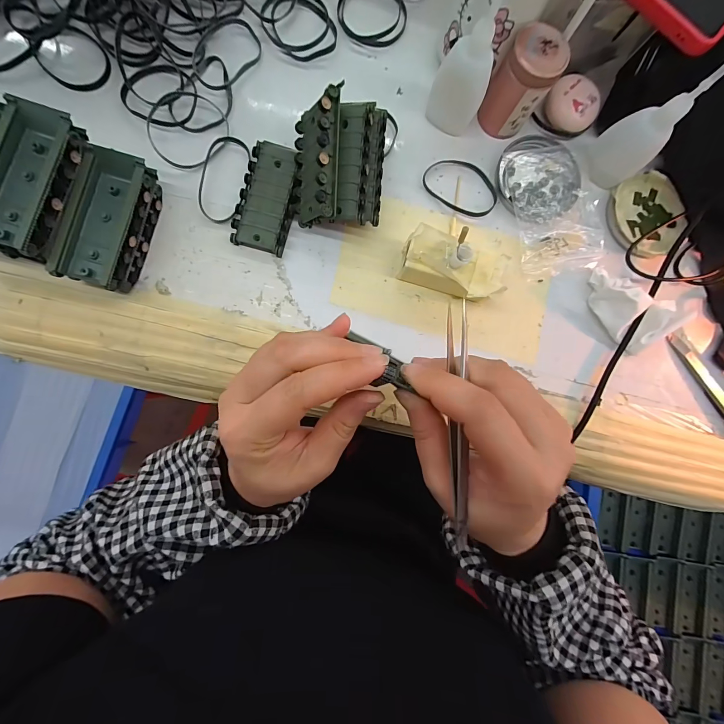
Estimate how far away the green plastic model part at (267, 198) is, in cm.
27.9
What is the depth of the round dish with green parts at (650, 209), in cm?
31.5
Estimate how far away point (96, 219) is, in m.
0.238
